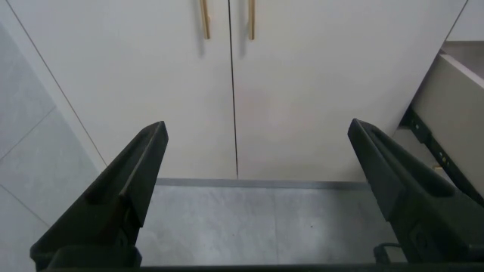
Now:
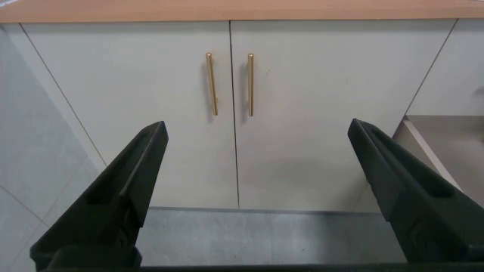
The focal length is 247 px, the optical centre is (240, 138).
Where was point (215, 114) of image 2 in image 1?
[208, 38]
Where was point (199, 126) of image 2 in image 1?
[188, 61]
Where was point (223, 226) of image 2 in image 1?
[219, 201]
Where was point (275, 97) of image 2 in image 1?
[282, 15]
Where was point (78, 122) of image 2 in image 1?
[40, 57]
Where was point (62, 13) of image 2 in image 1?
out of view
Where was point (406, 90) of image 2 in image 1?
[448, 3]
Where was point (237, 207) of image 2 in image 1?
[236, 177]
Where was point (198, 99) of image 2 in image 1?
[186, 19]
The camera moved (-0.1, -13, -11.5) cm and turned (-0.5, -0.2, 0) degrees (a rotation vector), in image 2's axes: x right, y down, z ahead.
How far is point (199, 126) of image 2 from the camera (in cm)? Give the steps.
In image 1: (188, 61)
Lens distortion: small
Without the rotation = (188, 61) rotated by (0.5, 0.2, 0) degrees = (189, 59)
Parallax in y = 59 - 126 = -67 px
Pixels from centre = 59 - 138 = -79 px
Depth = (focal length × move down - pixels from centre × move ahead) / parallax = (247 × (-13) - (-79) × (-11.5)) / (-67) = (-3211 - 908.5) / (-67) = -4119.5 / (-67) = 61.5 cm
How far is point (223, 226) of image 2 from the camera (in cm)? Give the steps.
In image 1: (219, 201)
Lens distortion: small
Without the rotation = (219, 201) rotated by (0.5, 0.2, 0) degrees = (220, 199)
Parallax in y = 199 - 226 = -27 px
Pixels from centre = 199 - 138 = 61 px
Depth = (focal length × move down - pixels from centre × move ahead) / parallax = (247 × (-13) - 61 × (-11.5)) / (-27) = (-3211 - (-701.5)) / (-27) = -2509.5 / (-27) = 92.9 cm
